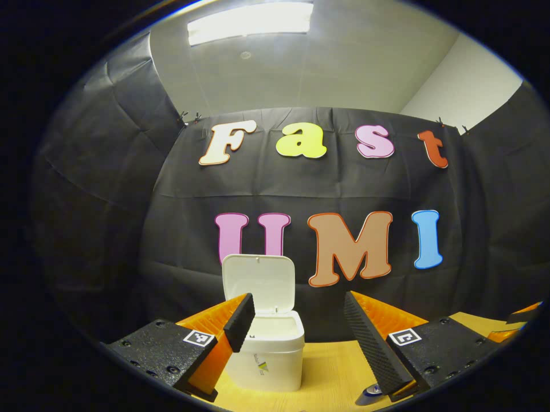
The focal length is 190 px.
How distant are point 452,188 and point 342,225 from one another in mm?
589

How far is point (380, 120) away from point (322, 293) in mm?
962

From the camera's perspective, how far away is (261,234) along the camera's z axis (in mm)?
663

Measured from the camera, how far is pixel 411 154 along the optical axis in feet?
2.035

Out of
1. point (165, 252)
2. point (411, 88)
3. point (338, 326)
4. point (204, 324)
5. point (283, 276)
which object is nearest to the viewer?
point (204, 324)

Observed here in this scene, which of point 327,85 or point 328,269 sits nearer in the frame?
point 328,269

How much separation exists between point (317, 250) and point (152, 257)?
73.5 cm

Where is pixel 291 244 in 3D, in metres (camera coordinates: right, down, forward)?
(0.056, 0.157, 0.630)

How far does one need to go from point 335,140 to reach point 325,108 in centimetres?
28.8

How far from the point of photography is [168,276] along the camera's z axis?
2.109ft

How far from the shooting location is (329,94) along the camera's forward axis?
1609mm

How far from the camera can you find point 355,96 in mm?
1546

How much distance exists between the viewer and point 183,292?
2.045 ft

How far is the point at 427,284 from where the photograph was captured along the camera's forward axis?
47.1 cm

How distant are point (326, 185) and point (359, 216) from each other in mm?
186

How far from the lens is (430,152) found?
0.589 m

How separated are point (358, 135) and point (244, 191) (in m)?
0.591

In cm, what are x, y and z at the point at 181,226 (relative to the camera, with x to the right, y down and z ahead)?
(-41.9, 10.2, 72.3)

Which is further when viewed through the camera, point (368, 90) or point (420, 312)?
point (368, 90)

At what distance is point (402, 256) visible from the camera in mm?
542

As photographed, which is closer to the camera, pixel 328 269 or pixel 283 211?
pixel 328 269

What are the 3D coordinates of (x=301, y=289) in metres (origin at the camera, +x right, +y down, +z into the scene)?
(0.084, 0.340, 0.582)

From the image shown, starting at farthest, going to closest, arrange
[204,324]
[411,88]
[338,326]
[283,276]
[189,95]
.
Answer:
[189,95]
[411,88]
[338,326]
[283,276]
[204,324]
